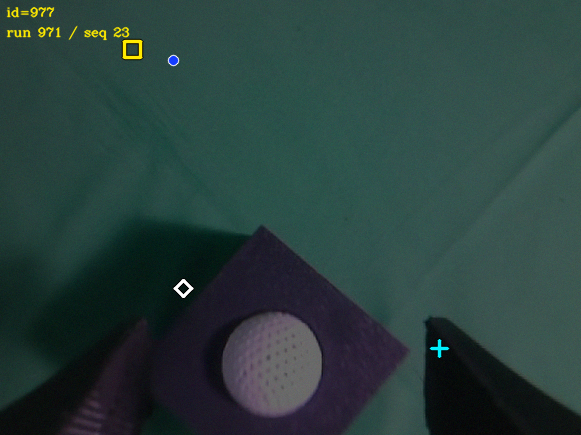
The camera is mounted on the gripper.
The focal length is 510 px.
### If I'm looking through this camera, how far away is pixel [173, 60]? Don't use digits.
thirty centimetres

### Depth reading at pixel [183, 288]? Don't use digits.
twenty-eight centimetres

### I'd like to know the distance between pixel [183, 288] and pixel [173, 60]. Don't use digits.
fourteen centimetres

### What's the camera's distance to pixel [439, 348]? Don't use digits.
ten centimetres

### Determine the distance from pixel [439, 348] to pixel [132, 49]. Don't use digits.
twenty-seven centimetres

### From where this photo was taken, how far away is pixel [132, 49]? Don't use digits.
thirty centimetres

